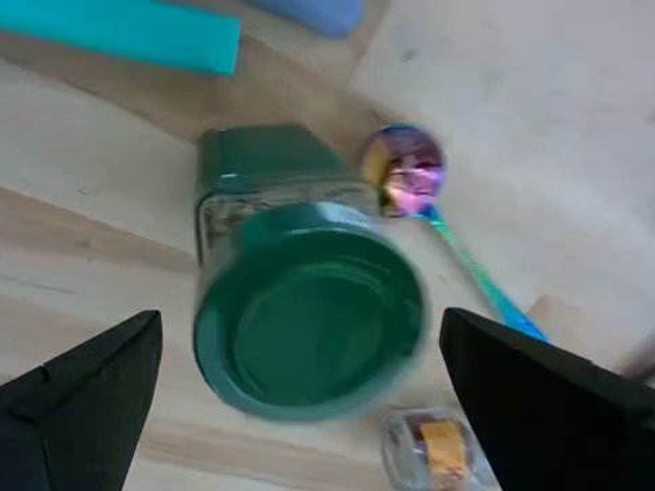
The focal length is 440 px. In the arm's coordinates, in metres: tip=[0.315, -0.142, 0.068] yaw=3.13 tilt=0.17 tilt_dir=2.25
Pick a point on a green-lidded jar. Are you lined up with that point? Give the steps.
Green-lidded jar: at (307, 321)
Spot straight below the gripper: (304, 326)
Offset right in the picture ~ -0.004 m
Offset up in the picture ~ 0.020 m
Picture right, in the arm's axes = (cos(yaw), sin(yaw)) = (cos(3.13), sin(3.13)) = (-1.000, 0.012)
Picture up, in the arm's axes = (-sin(yaw), cos(yaw)) = (-0.012, -1.000)
Move = offset right * picture right + offset up * picture up = -0.004 * (-1.000, 0.012) + 0.020 * (-0.012, -1.000) = (0.004, -0.020) m
Target = tip + move = (0.315, -0.142) + (0.004, -0.020) = (0.319, -0.162) m
Length of the move = sqrt(0.004**2 + (-0.020)**2) = 0.02040 m
Lined up (within 0.02 m)? 0.02040 >= 0.02, so no
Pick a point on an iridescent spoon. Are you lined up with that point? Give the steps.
Iridescent spoon: at (407, 175)
Spot straight below the gripper: (304, 326)
Offset right in the picture ~ 0.051 m
Offset up in the picture ~ 0.016 m
Picture right, in the arm's axes = (cos(yaw), sin(yaw)) = (cos(3.13), sin(3.13)) = (-1.000, 0.012)
Picture up, in the arm's axes = (-sin(yaw), cos(yaw)) = (-0.012, -1.000)
Move = offset right * picture right + offset up * picture up = 0.051 * (-1.000, 0.012) + 0.016 * (-0.012, -1.000) = (-0.051, -0.015) m
Target = tip + move = (0.315, -0.142) + (-0.051, -0.015) = (0.264, -0.157) m
Length of the move = sqrt((-0.051)**2 + (-0.015)**2) = 0.053 m
Lined up (within 0.02 m)? 0.053 >= 0.02, so no
